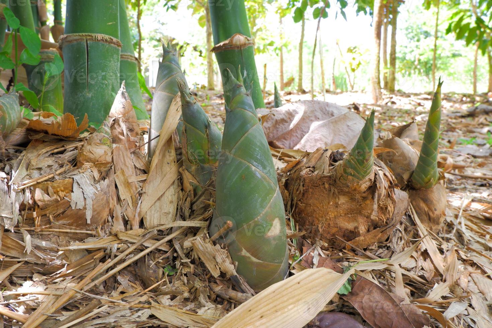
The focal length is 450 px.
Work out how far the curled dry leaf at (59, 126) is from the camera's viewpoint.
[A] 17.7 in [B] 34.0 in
B
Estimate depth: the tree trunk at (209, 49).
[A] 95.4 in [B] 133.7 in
B
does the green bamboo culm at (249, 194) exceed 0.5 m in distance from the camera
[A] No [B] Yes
B
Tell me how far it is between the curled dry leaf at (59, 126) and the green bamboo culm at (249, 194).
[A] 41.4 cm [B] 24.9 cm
A
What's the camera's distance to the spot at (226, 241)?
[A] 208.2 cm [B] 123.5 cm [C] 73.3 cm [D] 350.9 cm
C
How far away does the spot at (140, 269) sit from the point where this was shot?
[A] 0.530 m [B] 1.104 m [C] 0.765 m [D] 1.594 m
C
